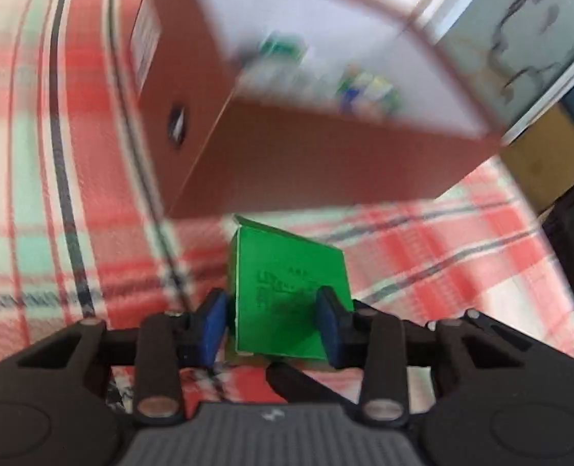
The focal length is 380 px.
the small green carton at pixel [287, 286] distance to camera:
6.2 in
greater camera distance (the cardboard box at pixel [545, 154], point [232, 173]):
the cardboard box at pixel [545, 154]
the brown open box at pixel [305, 82] depth from viewpoint:
10.1 in
range to point [528, 227]:
17.4 in
